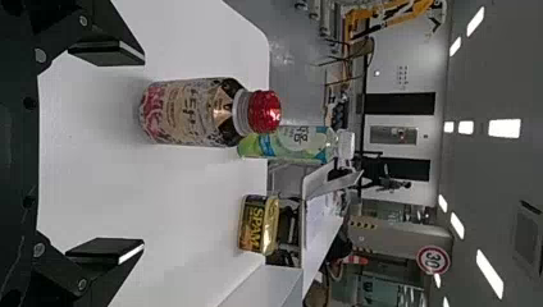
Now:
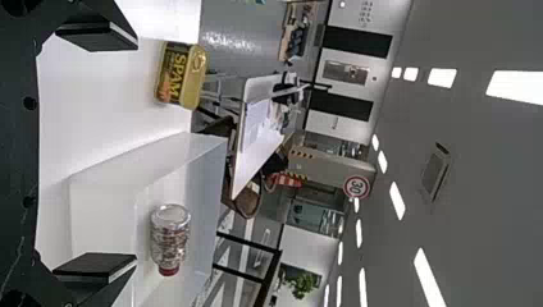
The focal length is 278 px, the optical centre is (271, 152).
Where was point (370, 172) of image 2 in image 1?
[445, 238]
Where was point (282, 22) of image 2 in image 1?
[323, 103]
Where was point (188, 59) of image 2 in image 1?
[265, 211]
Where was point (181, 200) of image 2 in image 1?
out of view
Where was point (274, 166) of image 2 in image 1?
[338, 253]
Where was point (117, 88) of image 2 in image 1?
[211, 255]
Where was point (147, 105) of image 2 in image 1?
[233, 255]
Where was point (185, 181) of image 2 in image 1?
out of view
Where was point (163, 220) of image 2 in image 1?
out of view
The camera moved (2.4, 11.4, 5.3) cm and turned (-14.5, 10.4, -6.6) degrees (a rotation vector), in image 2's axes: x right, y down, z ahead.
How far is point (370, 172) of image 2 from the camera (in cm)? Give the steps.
In image 1: (445, 238)
Lens distortion: small
Without the rotation = (445, 238) rotated by (14.5, -10.4, 6.6) degrees = (369, 175)
Disparity in y = 175 - 172 = 3 px, too small to triangulate
Estimated depth ≈ 683.5 cm
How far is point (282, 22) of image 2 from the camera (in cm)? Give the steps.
In image 1: (323, 103)
Lens distortion: small
Without the rotation = (323, 103) rotated by (14.5, -10.4, 6.6) degrees = (284, 31)
Disparity in y = 31 - 22 = 9 px, too small to triangulate
Estimated depth ≈ 445.6 cm
